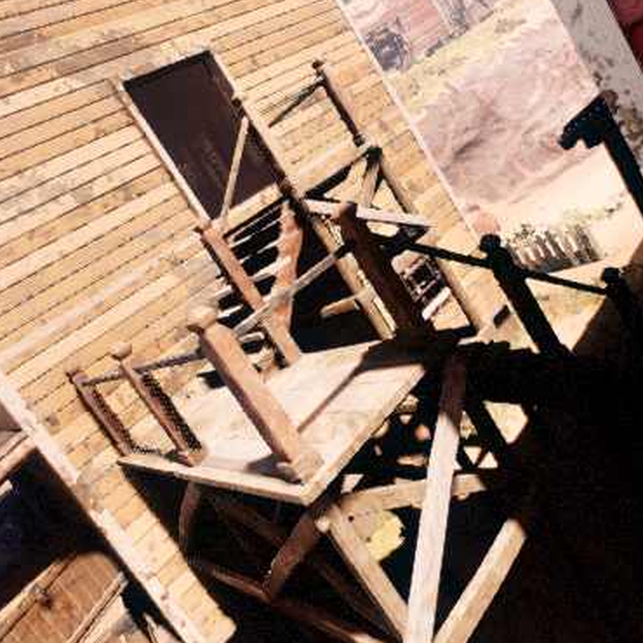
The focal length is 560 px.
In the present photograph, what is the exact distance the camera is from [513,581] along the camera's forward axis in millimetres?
6354

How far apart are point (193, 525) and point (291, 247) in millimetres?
2979

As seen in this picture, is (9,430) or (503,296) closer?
(9,430)

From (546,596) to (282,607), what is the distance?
2.86m

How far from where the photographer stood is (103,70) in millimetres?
6916

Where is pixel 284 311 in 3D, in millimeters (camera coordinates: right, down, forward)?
(-401, -119, 5802)

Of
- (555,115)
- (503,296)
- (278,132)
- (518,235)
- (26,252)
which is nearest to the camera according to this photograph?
(26,252)

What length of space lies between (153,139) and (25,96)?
1550mm

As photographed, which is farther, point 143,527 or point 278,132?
point 278,132

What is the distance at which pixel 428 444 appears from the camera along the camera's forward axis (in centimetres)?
933

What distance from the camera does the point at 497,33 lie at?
27.3 meters

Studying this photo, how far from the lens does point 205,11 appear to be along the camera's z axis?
26.1ft

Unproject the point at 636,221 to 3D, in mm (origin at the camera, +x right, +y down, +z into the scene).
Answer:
(7174, -2330, 12885)

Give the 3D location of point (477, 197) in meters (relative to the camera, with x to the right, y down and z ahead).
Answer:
(6.39, -5.22, 23.00)

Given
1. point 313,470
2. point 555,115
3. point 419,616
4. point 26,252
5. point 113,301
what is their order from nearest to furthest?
point 313,470, point 419,616, point 26,252, point 113,301, point 555,115

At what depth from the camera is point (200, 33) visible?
7.85m

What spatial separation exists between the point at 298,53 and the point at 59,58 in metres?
3.83

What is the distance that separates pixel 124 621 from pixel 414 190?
7803mm

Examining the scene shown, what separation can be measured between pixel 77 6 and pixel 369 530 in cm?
825

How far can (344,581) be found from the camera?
3925mm

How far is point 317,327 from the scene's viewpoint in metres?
8.25

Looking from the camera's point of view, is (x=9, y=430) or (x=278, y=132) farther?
(x=278, y=132)

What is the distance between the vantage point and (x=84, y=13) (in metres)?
6.86
